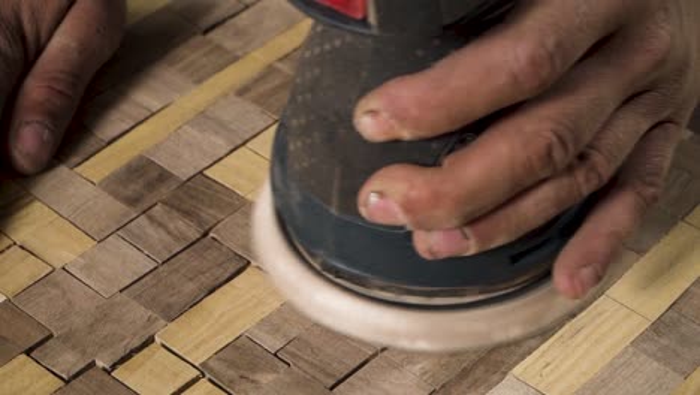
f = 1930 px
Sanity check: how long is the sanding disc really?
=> 11.8 cm
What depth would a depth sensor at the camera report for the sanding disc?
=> 73.0 cm
